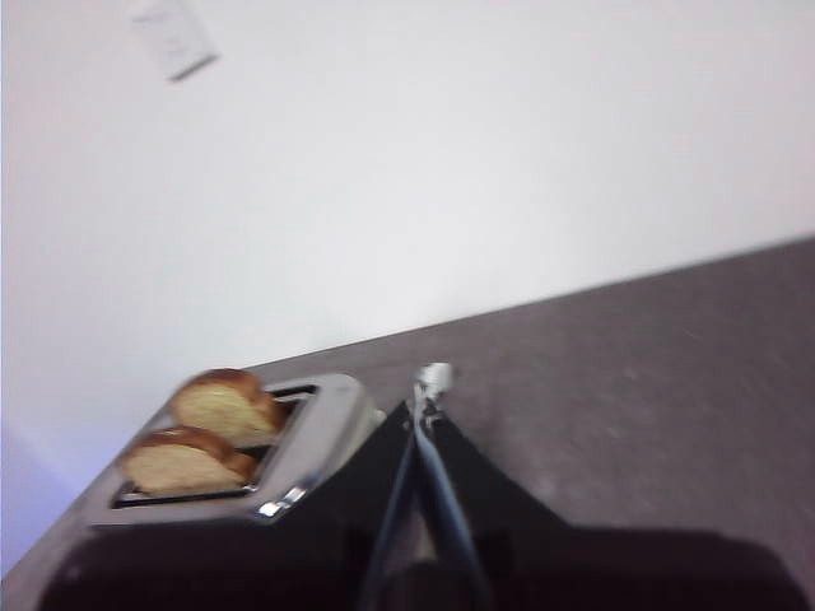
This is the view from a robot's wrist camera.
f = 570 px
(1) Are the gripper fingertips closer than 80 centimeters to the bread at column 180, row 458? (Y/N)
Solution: Y.
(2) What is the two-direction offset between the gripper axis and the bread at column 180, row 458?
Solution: Left by 17.6 centimeters and down by 19.0 centimeters.
